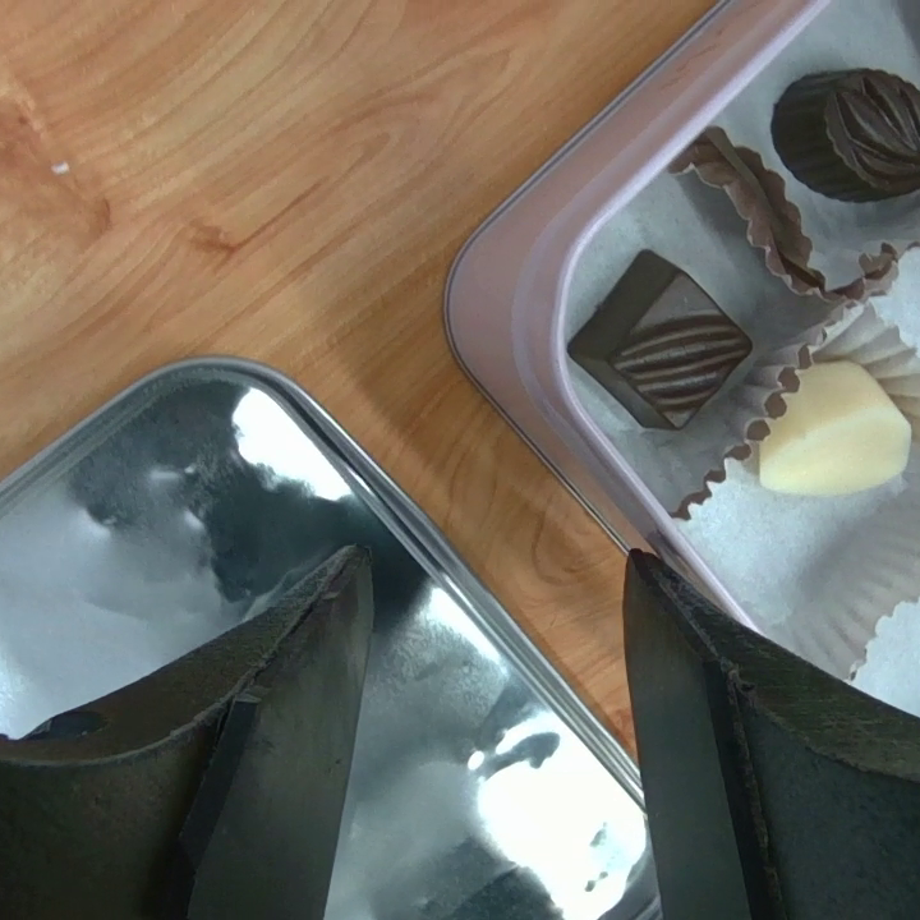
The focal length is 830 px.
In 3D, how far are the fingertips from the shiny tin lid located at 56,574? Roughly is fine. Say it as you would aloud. eight centimetres
